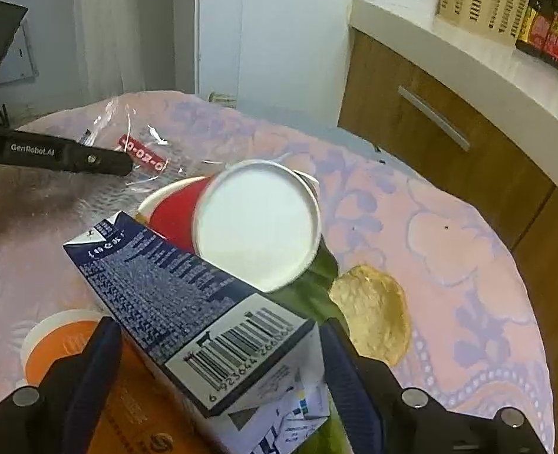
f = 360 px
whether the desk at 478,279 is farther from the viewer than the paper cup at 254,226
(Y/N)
Y
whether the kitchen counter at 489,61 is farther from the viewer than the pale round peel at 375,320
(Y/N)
Y
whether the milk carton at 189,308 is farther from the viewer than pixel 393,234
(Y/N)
N
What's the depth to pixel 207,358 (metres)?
0.089 metres
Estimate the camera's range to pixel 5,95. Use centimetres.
148.1 centimetres
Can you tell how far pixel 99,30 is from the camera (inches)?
25.4 inches
